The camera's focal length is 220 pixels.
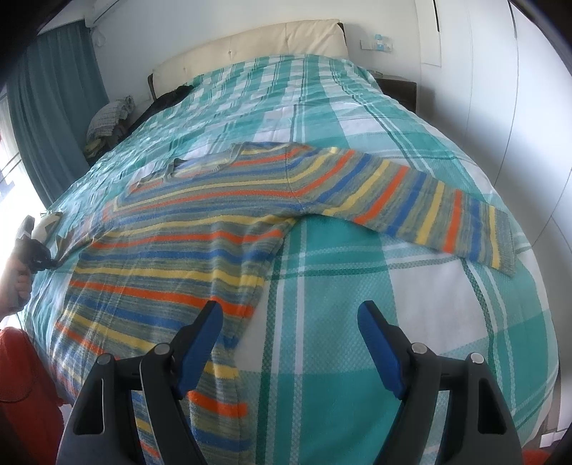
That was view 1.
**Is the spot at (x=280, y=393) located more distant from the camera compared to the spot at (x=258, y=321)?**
no

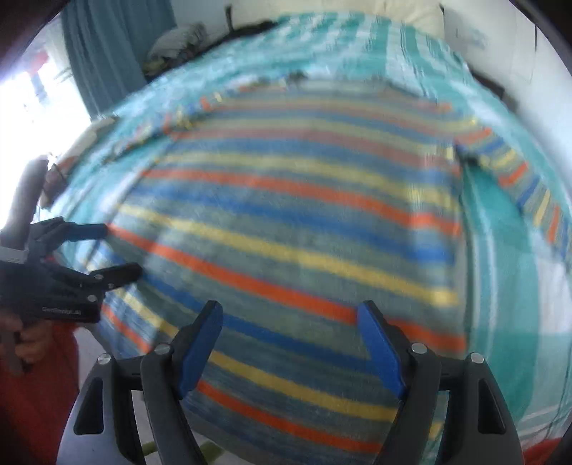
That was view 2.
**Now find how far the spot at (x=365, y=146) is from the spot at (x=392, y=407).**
21.5 cm

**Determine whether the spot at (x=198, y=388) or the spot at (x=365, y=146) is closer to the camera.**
the spot at (x=198, y=388)

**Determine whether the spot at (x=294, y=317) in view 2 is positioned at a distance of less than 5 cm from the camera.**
no

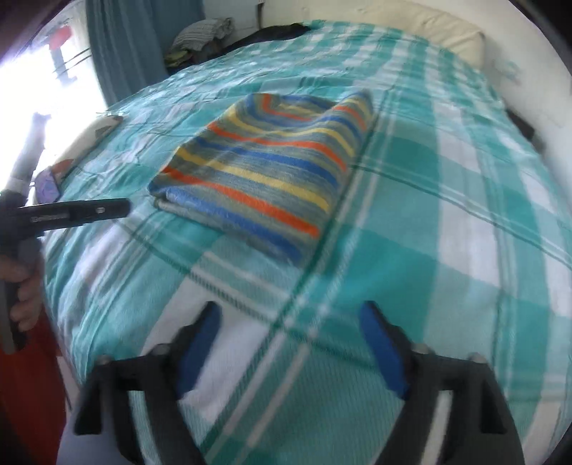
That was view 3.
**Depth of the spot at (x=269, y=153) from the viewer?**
20.1 cm

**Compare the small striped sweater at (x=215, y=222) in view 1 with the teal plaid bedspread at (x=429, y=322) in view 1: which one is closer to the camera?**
the teal plaid bedspread

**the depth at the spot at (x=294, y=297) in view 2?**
12.9 cm

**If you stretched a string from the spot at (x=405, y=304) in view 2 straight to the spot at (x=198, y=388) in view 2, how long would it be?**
13.9 cm

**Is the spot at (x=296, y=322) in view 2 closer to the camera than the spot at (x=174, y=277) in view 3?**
yes

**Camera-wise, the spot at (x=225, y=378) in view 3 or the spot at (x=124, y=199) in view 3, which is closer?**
the spot at (x=225, y=378) in view 3

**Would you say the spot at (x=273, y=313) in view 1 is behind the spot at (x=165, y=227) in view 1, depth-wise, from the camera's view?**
no

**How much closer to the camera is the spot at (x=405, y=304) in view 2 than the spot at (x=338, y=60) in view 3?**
54.5 cm

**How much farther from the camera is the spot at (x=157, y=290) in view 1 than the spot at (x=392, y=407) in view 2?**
10.7 cm

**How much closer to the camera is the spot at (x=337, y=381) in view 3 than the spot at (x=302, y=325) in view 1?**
4.6 cm

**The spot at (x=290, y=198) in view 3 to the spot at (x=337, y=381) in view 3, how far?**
13.4 cm

